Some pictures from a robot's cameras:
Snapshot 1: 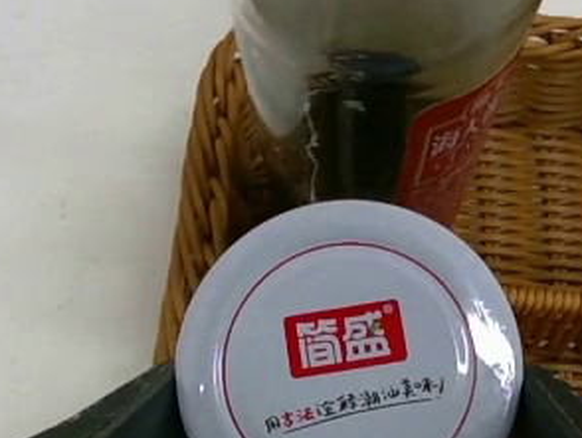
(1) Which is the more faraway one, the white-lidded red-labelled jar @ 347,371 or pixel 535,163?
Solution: pixel 535,163
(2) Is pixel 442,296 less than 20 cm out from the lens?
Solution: yes
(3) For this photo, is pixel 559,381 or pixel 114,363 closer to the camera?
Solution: pixel 559,381
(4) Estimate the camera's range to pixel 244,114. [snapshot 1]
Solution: 26.9 cm
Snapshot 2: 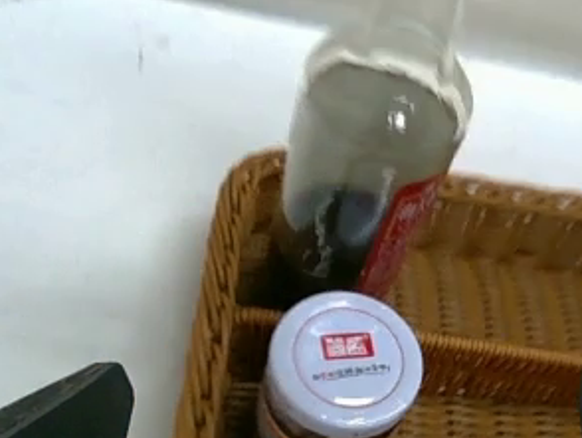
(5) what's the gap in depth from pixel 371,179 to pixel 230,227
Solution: 9.5 cm
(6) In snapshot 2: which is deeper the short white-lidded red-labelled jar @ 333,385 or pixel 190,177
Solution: pixel 190,177
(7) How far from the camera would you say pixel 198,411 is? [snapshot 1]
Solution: 13.2 cm
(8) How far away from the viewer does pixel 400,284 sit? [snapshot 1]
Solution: 13.3 cm
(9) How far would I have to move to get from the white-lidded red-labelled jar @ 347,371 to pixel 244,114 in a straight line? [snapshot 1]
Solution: 15.4 cm
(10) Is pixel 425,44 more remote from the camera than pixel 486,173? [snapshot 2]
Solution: no
